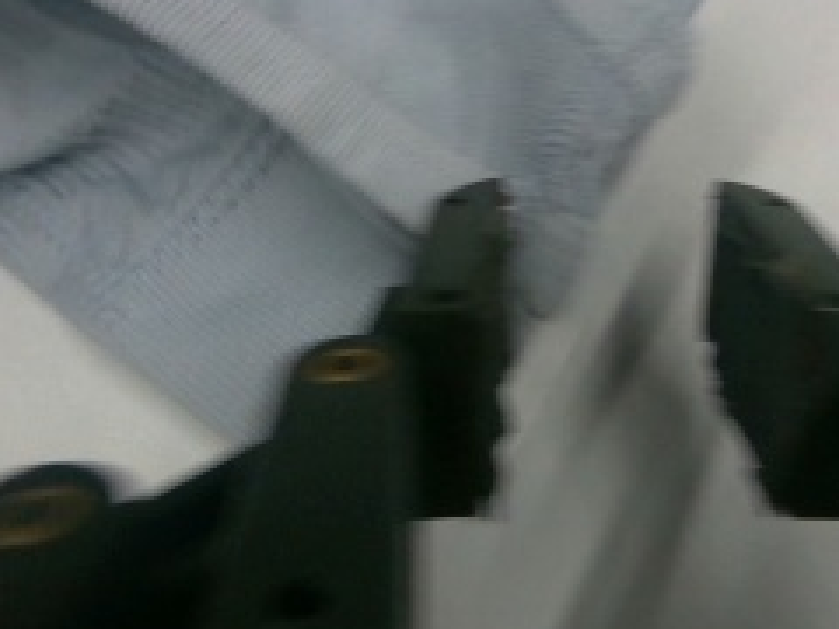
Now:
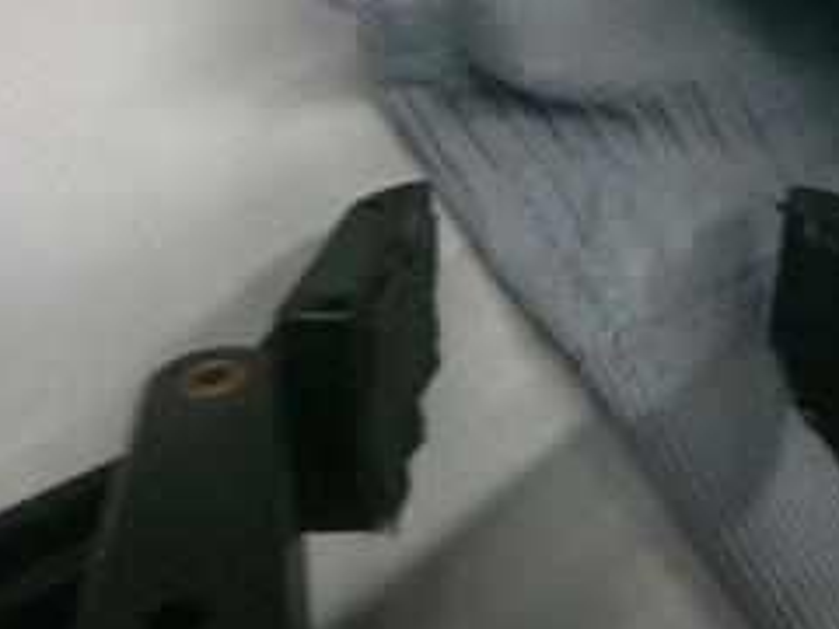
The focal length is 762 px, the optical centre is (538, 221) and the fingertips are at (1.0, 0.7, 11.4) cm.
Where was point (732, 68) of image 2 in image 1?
[137, 72]
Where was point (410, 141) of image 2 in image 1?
out of view
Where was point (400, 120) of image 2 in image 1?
out of view
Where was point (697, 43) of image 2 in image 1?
[104, 70]
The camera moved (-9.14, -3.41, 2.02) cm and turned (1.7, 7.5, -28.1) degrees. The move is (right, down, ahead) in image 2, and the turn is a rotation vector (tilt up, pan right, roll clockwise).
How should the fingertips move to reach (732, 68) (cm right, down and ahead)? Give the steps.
In image 1: (137, 72)
Lens distortion: small
Corrected for the turn = (137, 72) rotated by (-1.7, -7.5, 28.1) degrees = (132, -122)
Disparity in x = 132 - 732 = -600 px
Pixels from centre = 132 - 538 = -406 px
Depth = (focal length · move right - pixels from centre · move ahead) / disparity = (762 · (-9.14) - (-406) · 2.02) / (-600) = (-6964.68 - (-820.12)) / (-600) = -6144.56 / (-600) = 10.2 cm
Right of the camera = (x - centre x) · depth / focal length = (732 - 538) · 10.2 / 762 = 2.6 cm
Down from the camera = (y - centre y) · depth / focal length = (68 - 221) · 10.2 / 762 = -2.0 cm
From the fingertips = (right, down, depth) - fingertips = (2.6, -2.0, 10.2) - (1.0, 0.7, 11.4) = (1.6, -2.7, -1.2) cm
Is that point where the fingertips would close? no
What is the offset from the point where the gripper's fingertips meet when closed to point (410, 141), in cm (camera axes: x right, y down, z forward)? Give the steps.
In image 1: out of view, so can't triangulate
Depth by eye ≈ 11.9 cm
Right of the camera = (x - centre x) · depth / focal length = (410 - 538) · 11.9 / 762 = -2.0 cm
Down from the camera = (y - centre y) · depth / focal length = (141 - 221) · 11.9 / 762 = -1.2 cm
From the fingertips = (right, down, depth) - fingertips = (-2.0, -1.2, 11.9) - (1.0, 0.7, 11.4) = (-3.0, -1.9, 0.5) cm
Is that point where the fingertips would close? maybe
